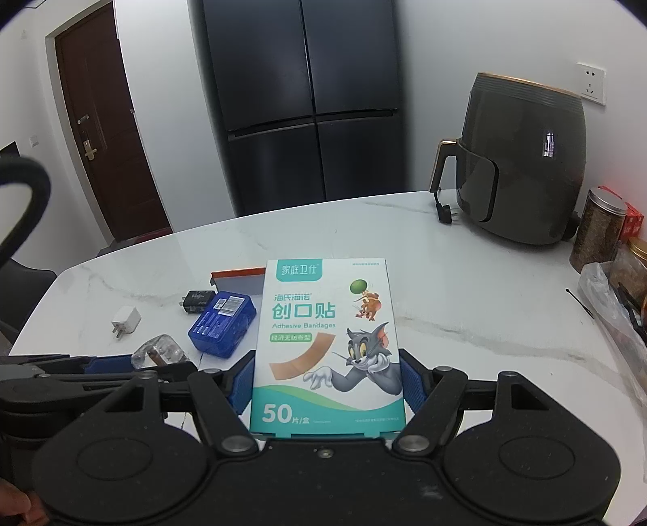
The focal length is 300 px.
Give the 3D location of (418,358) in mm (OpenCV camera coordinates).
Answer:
(108, 87, 338)

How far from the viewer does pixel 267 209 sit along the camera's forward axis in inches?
57.34

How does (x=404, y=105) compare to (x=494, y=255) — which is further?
(x=404, y=105)

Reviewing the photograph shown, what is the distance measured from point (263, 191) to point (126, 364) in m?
1.322

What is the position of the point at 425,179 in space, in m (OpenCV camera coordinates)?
(0.467, -0.491, 1.314)

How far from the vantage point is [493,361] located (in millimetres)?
315

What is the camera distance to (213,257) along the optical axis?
1.819 feet

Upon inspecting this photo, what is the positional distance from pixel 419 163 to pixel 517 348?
122.6 cm

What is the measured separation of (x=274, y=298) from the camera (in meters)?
0.144

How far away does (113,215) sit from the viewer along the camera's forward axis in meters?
2.106

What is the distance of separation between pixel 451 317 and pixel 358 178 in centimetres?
118.3

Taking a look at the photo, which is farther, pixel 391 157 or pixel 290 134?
pixel 391 157

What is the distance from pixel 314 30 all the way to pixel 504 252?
1.182 meters

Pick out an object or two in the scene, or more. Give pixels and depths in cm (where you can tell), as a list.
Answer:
- plastic bag [618,320]
- bandage box [325,347]: 12.8 cm

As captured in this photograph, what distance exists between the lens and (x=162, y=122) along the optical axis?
3.472 ft

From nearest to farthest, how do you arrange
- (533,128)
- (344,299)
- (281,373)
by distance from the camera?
(281,373), (344,299), (533,128)

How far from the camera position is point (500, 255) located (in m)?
0.465

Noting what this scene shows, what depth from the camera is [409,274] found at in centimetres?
45.4
